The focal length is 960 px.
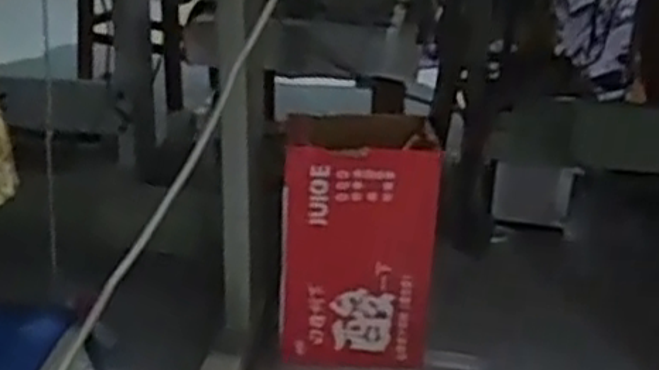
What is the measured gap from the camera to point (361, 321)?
1520 millimetres

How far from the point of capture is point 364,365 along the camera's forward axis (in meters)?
1.527

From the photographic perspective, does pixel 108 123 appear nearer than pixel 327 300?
No

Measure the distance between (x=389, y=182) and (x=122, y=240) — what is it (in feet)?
1.469

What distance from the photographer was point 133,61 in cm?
264.4

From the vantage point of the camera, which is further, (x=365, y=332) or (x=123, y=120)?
(x=123, y=120)

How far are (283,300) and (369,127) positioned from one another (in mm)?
353

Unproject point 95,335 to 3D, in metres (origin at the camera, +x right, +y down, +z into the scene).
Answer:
(-0.362, 0.234, 1.469)

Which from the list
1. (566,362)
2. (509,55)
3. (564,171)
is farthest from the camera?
(509,55)

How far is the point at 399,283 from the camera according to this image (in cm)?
153.5

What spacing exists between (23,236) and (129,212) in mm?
253

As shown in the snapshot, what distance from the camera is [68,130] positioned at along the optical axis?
2.408m

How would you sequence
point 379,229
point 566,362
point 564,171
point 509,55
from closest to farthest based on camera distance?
point 379,229
point 566,362
point 564,171
point 509,55

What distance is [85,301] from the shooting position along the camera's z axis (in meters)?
1.523

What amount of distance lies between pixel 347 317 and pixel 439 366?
16.9cm

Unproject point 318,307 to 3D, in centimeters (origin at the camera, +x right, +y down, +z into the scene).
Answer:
(-1.7, 19.0, 150.8)

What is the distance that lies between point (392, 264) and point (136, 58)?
135.9 cm

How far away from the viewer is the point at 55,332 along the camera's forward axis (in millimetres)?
1348

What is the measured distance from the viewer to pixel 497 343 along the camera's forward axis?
168.2cm

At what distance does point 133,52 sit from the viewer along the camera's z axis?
2623 millimetres

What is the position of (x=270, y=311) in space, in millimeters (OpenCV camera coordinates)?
(-98, 211, 1605)

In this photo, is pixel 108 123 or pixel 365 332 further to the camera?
pixel 108 123

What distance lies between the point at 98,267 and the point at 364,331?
0.436m
